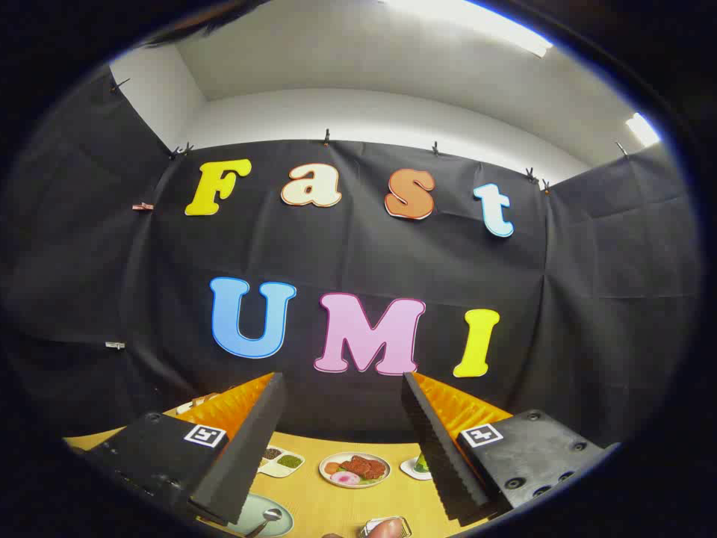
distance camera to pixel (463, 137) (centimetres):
110
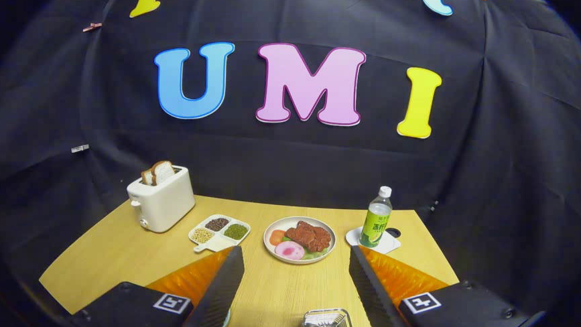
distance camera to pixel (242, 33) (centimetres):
59
